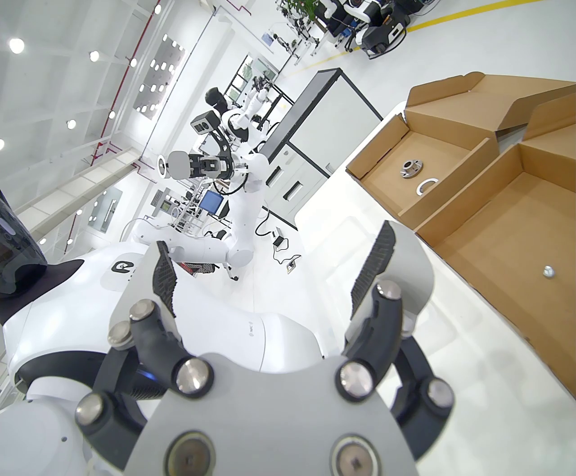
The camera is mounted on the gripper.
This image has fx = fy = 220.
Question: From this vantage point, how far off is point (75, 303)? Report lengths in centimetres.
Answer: It's roughly 32 cm from the lens.

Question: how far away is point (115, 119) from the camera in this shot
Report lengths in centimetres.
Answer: The depth is 552 cm.

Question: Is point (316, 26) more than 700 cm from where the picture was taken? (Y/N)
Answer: N

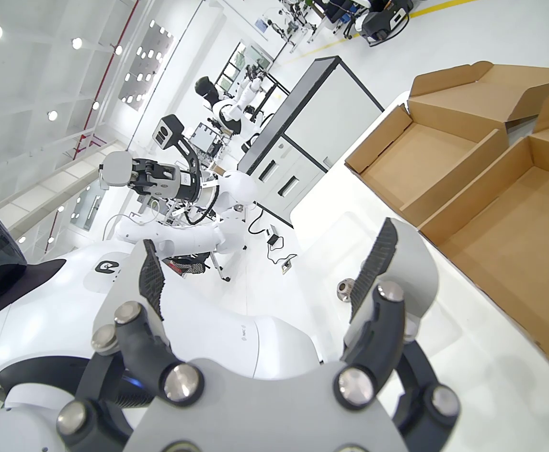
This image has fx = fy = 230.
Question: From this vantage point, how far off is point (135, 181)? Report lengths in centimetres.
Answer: It's roughly 37 cm from the lens.

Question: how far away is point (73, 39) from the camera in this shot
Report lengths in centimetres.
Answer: The depth is 402 cm.

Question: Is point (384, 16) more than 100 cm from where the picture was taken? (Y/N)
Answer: Y

